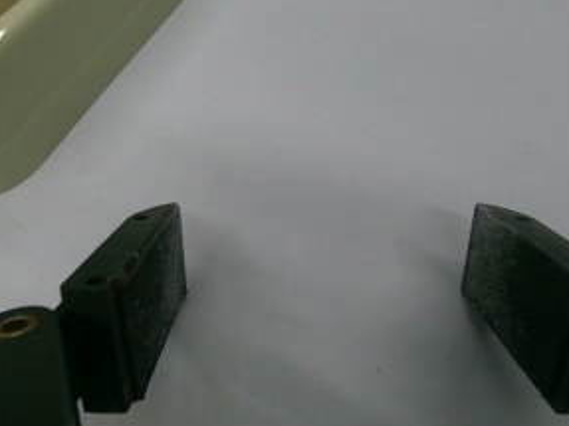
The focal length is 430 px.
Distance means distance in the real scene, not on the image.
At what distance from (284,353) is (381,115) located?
0.250ft

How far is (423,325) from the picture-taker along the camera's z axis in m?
0.10

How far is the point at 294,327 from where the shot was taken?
10.1 centimetres

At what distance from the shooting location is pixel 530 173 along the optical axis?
121mm

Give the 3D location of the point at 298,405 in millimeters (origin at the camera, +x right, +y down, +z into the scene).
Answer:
(3, 42, 93)

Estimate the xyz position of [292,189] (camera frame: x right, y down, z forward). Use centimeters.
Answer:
(0.2, -0.7, 11.9)

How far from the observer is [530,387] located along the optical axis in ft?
0.31

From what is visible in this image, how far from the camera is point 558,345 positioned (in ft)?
0.21

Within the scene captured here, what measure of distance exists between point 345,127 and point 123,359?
91 mm

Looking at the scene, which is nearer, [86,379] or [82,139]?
[86,379]

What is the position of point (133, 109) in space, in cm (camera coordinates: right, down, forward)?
(-4.6, -3.2, 13.3)

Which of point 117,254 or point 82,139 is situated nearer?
point 117,254

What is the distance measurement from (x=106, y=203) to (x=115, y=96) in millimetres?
39

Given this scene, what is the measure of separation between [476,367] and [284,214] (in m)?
0.06

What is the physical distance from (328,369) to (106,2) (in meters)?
0.12

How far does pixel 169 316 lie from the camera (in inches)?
3.38

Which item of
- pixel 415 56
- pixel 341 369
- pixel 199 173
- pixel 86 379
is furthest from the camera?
pixel 415 56

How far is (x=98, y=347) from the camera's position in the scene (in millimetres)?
63

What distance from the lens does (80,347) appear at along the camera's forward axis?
0.06 m

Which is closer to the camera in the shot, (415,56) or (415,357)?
(415,357)

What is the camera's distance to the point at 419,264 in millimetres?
108

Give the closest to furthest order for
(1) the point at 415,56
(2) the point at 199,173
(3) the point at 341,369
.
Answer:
1. (3) the point at 341,369
2. (2) the point at 199,173
3. (1) the point at 415,56
